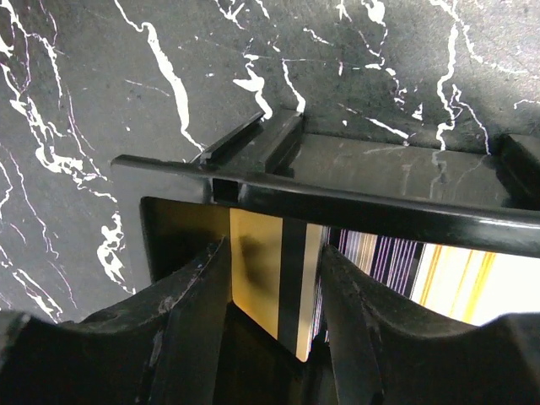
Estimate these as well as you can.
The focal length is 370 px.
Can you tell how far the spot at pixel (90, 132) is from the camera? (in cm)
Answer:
roughly 19.6 centimeters
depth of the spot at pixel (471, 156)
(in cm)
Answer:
roughly 13.8 centimeters
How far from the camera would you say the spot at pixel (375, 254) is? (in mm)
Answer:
roughly 139 millimeters
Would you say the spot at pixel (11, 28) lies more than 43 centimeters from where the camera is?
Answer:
nope
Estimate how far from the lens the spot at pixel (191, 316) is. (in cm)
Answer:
roughly 8.5 centimeters
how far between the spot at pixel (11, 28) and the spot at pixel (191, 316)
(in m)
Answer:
roughly 0.184 meters
